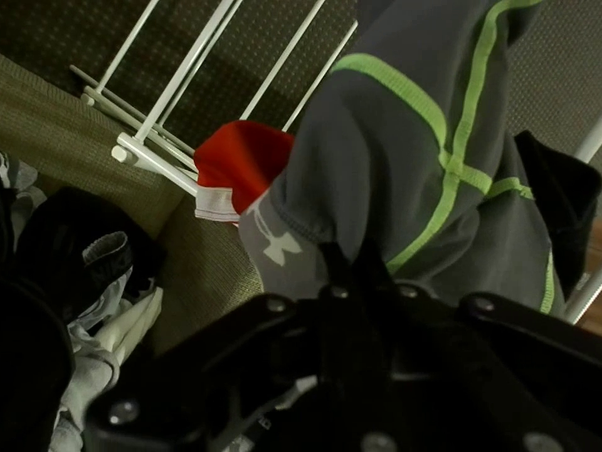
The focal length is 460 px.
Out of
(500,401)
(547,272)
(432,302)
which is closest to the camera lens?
(500,401)

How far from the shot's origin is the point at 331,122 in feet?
0.53

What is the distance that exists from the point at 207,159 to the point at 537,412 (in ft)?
1.18

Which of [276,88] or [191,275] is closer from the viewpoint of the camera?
[191,275]

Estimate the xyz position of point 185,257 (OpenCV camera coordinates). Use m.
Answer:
(-0.187, 0.050, 0.732)

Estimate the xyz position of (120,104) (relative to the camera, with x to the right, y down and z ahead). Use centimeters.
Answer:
(-41.3, -27.7, 102.1)

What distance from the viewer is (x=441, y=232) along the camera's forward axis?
17.9 centimetres

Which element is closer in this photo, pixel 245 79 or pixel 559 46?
pixel 245 79

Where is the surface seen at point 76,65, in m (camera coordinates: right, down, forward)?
(-0.530, -0.379, 1.048)

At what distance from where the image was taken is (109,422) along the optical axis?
7.9 centimetres

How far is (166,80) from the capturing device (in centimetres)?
116.5

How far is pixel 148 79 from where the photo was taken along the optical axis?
3.753 ft

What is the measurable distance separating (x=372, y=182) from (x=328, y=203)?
1.7cm

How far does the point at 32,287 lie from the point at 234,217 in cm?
26.5

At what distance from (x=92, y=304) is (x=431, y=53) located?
1.950ft

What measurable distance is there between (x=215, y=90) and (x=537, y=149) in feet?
3.59

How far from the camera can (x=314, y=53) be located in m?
1.34

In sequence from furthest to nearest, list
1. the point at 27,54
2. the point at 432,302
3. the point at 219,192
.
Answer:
the point at 27,54 → the point at 219,192 → the point at 432,302

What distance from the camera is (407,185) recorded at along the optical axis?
0.16m

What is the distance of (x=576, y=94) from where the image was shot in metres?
2.00

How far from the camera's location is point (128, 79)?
112.1 centimetres

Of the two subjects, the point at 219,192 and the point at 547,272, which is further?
the point at 219,192

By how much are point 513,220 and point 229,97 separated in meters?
1.15
